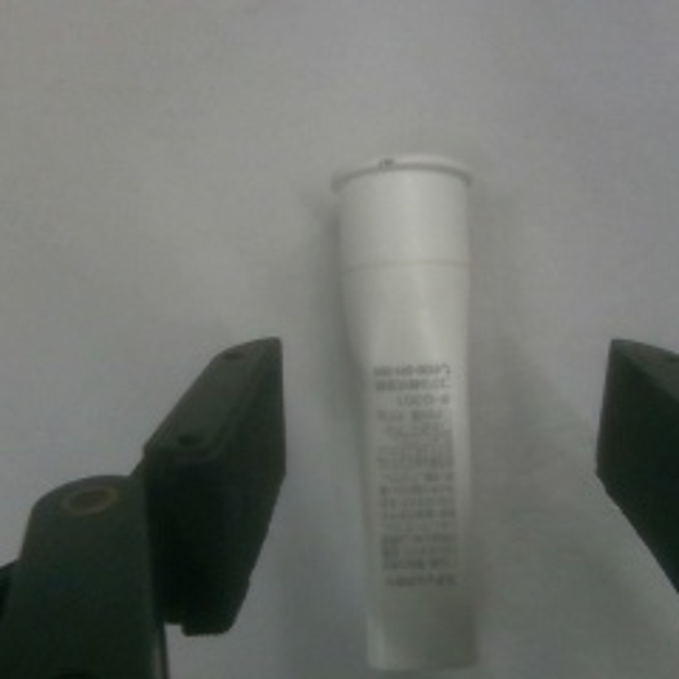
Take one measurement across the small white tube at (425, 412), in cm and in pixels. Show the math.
True size ≈ 1.9 cm
Edges: (359, 415), (467, 411)
Size in pixels = sqrt((467 - 359)^2 + (415 - 411)^2) = 108 px
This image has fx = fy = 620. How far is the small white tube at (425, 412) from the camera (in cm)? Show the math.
Depth = focal length * true size / size in pixels = 620 * 1.9 / 108 = 10.9 cm
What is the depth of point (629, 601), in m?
0.13
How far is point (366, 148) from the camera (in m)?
0.14
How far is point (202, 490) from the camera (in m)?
0.07
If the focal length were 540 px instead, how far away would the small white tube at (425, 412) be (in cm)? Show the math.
Depth = focal length * true size / size in pixels = 540 * 1.9 / 108 = 9.5 cm
